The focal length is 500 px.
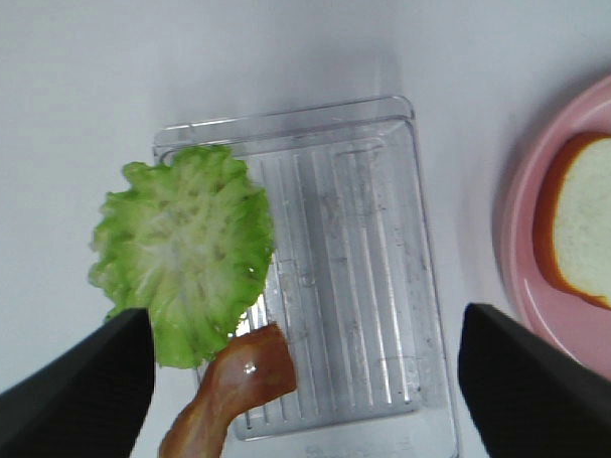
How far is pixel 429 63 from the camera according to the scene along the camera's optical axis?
0.969 feet

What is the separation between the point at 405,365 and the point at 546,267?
0.339ft

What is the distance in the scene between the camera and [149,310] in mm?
231

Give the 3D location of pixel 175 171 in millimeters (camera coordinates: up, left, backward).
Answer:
(27, 61, -234)

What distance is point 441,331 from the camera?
1.031ft

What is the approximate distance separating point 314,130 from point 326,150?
1.4 cm

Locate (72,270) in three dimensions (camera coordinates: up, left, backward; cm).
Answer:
(-2.4, 13.8, -29.9)

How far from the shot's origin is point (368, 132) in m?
0.30

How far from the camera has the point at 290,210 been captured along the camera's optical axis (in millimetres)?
301

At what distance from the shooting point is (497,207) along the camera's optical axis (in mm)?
307

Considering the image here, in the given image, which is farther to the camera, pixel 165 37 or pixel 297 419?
pixel 297 419

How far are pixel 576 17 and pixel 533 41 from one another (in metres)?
0.03

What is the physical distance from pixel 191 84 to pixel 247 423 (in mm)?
208

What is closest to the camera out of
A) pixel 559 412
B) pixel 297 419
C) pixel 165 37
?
pixel 559 412

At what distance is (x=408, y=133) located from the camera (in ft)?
0.98

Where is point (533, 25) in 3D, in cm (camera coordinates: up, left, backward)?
(12.2, -13.7, -29.6)

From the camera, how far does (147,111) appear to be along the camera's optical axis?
0.29m

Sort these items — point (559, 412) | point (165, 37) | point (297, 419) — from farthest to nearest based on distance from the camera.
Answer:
point (297, 419) > point (165, 37) > point (559, 412)

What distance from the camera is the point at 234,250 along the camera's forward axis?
0.935ft

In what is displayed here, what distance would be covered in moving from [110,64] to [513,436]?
0.912 feet

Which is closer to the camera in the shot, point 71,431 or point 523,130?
point 71,431

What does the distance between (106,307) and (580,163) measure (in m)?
0.29
